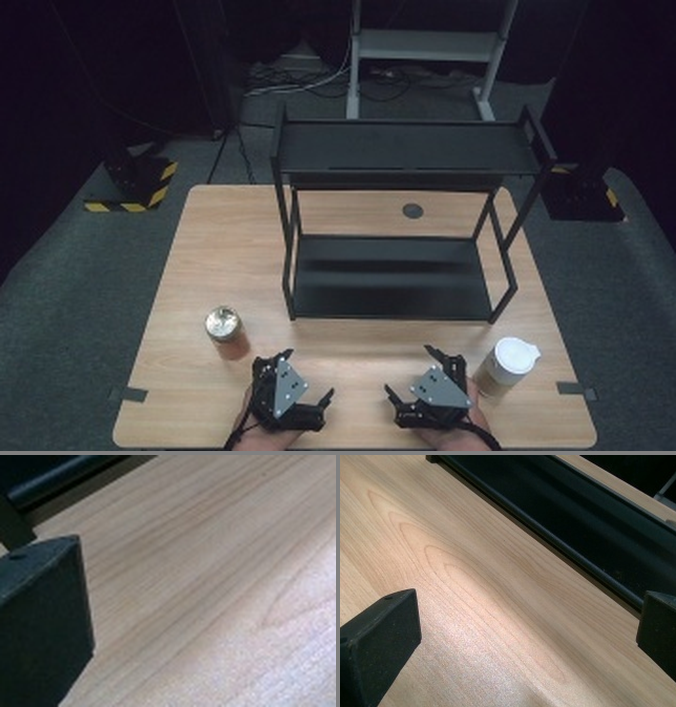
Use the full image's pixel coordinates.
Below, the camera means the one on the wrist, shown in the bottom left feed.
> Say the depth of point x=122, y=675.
5.1 inches
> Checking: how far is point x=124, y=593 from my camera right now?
5.8 inches
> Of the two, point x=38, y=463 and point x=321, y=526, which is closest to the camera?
point x=321, y=526
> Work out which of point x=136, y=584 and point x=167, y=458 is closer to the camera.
point x=136, y=584
